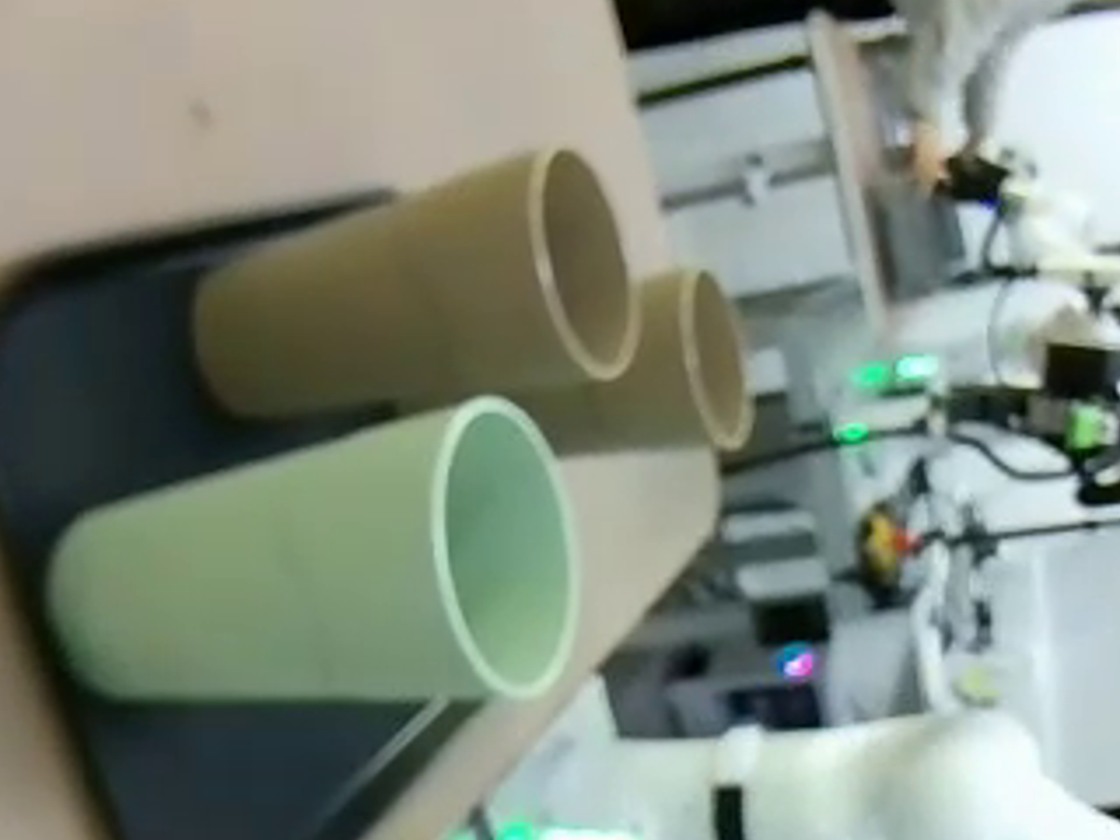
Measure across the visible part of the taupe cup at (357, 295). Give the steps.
Real size ≈ 16.7 cm
Edge pixels: (195, 319), (625, 258)
Apparent size = √((625 - 195)² + (319 - 258)²) = 434 px
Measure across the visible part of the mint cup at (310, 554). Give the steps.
Real size ≈ 7.2 cm
Edge pixels: (310, 448), (312, 696)
Apparent size = √((312 - 310)² + (696 - 448)²) = 248 px
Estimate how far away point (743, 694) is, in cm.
315.0
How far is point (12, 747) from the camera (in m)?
0.38
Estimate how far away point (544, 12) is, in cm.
83.3
